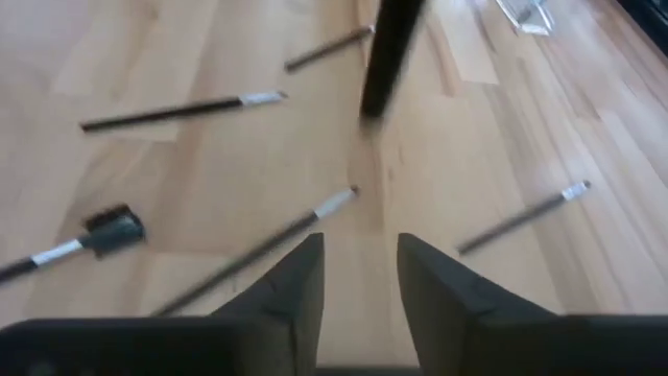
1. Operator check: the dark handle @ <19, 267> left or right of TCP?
left
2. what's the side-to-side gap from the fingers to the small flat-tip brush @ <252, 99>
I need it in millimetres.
left: 71 mm
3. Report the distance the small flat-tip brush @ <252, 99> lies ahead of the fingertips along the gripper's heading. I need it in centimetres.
about 17.1 cm
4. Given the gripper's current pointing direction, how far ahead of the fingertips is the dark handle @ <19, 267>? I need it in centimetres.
about 5.1 cm
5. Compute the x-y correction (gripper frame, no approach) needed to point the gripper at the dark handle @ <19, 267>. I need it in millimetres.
left: 170 mm, then down: 42 mm
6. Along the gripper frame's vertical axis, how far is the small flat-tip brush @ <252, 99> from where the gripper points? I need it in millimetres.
up: 30 mm
